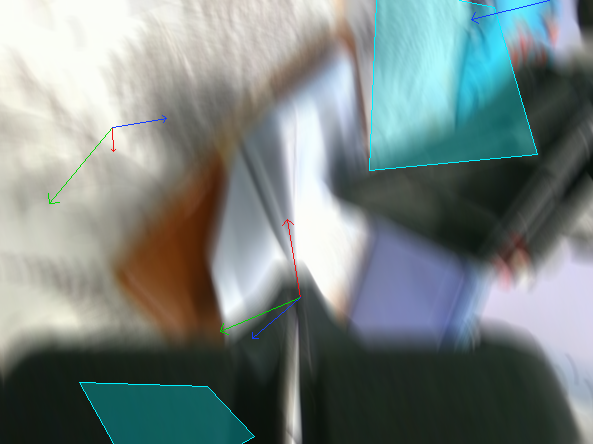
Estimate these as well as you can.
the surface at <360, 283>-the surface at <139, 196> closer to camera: surface at <139, 196>
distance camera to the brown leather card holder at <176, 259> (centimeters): 14.6
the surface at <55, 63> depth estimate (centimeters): 10.3
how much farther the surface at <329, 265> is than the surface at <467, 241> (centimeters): 7.7
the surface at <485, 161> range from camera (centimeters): 17.9
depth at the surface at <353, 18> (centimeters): 20.3
